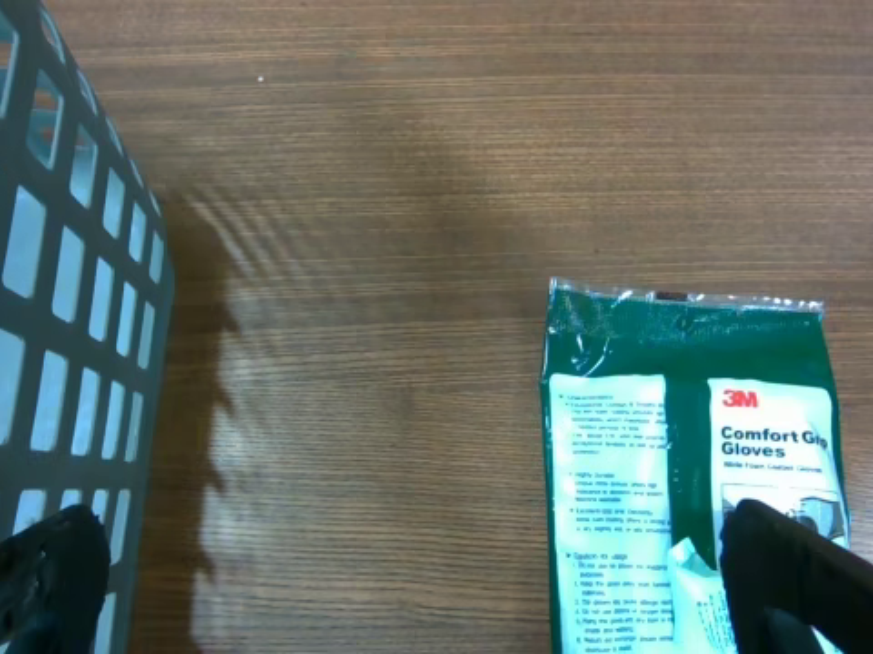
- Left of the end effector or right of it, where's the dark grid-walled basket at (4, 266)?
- I'm going with left.
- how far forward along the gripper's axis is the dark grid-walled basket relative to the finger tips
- 6.5 cm more.
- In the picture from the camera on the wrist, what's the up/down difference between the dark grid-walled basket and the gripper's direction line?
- Just 2.3 cm up.
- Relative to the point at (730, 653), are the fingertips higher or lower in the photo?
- In the photo, the fingertips appear higher than the point at (730, 653).
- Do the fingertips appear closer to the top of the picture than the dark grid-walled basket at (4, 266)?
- No.
